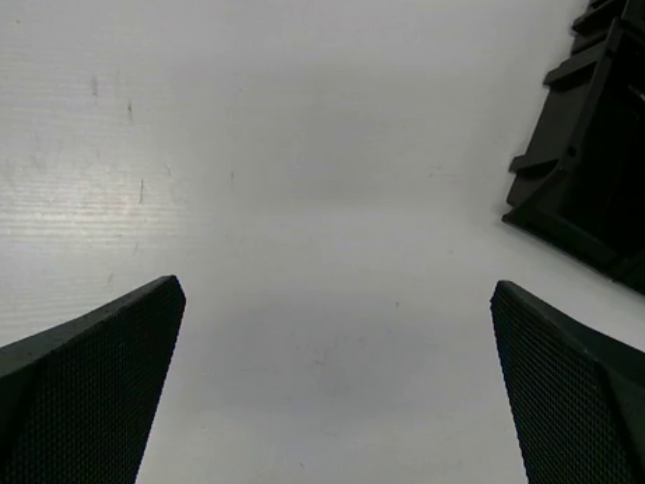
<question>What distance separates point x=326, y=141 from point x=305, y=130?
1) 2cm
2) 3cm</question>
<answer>1</answer>
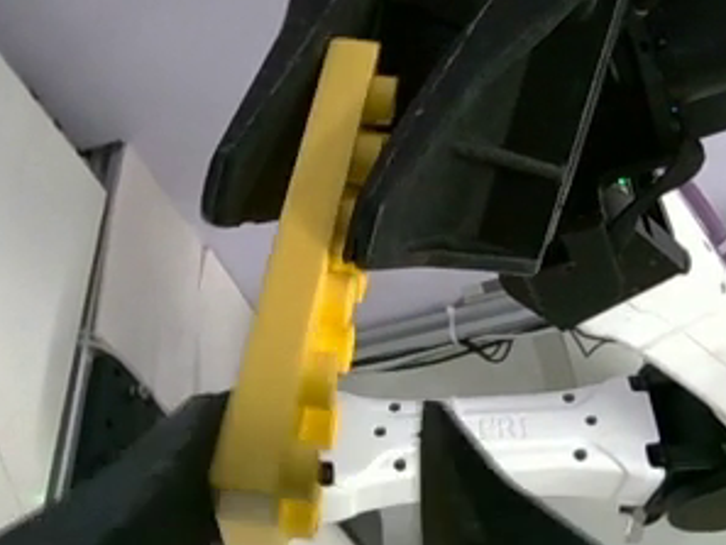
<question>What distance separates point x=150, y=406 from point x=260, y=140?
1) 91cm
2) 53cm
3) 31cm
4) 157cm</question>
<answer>2</answer>
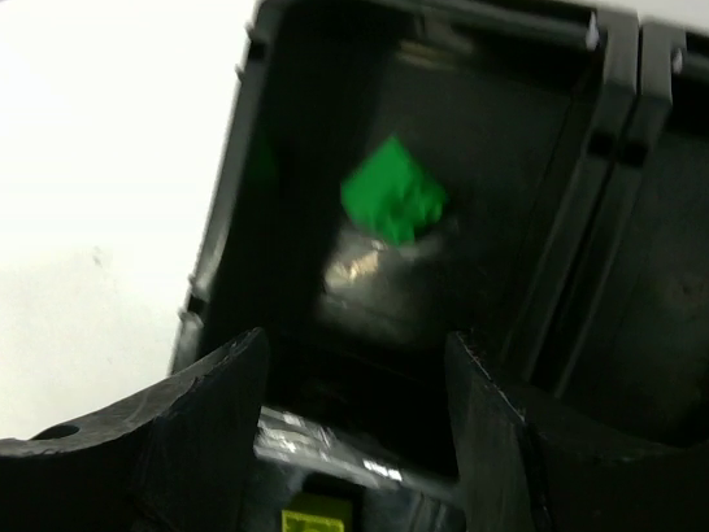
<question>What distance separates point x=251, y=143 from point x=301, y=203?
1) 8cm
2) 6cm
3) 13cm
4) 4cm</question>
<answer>2</answer>
